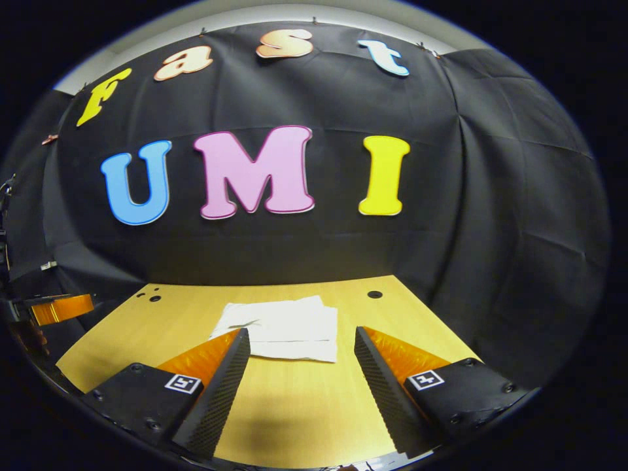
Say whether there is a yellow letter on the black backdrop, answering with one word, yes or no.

Yes

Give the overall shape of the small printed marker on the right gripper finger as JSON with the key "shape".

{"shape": "square"}

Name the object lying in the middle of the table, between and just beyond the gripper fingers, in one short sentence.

It is a folded white cloth.

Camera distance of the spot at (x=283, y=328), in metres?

0.501

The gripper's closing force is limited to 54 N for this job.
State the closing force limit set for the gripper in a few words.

54 N

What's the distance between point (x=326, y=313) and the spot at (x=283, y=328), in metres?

0.137

